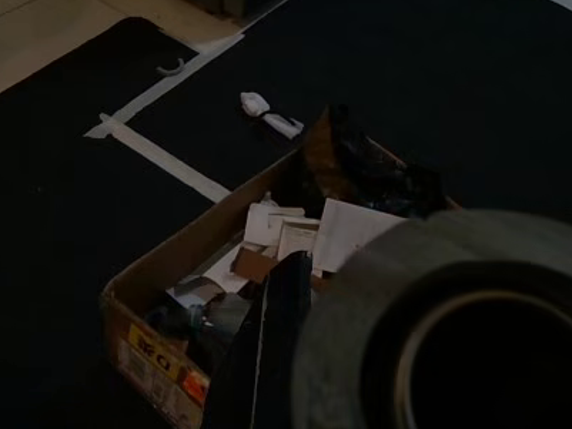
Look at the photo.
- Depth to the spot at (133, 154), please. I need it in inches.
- 34.6 inches
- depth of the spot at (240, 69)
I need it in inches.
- 41.3 inches
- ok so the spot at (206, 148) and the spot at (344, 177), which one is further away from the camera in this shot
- the spot at (206, 148)
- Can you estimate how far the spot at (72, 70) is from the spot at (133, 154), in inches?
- 8.4 inches
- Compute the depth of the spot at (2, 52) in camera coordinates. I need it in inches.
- 37.9 inches
